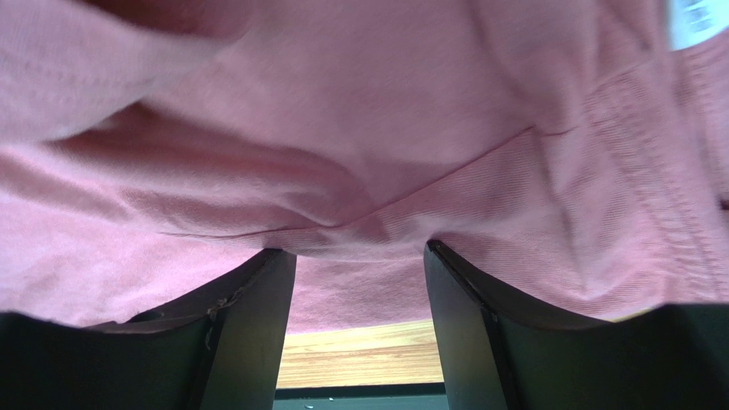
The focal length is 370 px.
Which way should the camera pan to push the small white label at [695, 26] further from the centre of the view, right or left?
=> Left
To centre the small white label at [695, 26] in the shot, which way should the camera pan, left or right?
=> Right
